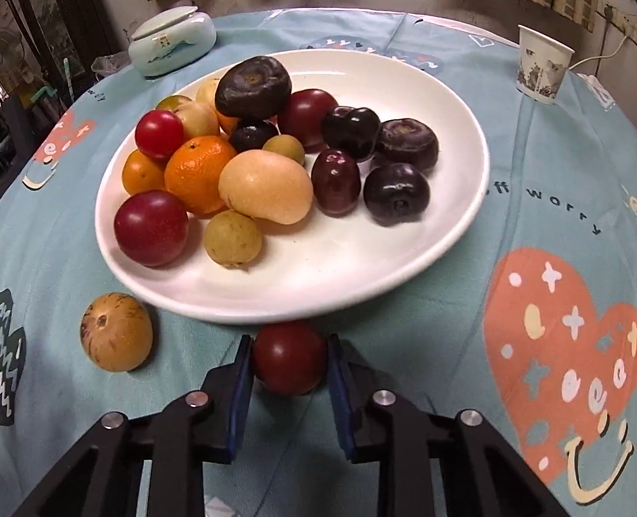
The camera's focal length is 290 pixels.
Looking at the small red fruit located at column 290, row 357 and the surface at column 292, row 105, what sits nearer the lens is the small red fruit located at column 290, row 357.
Measured from the camera, the white oval plate located at column 461, row 207 is 11.9 centimeters away.
Seen from the camera, the striped tan fruit located at column 116, row 333 lies at a depth of 10.8 centimeters.
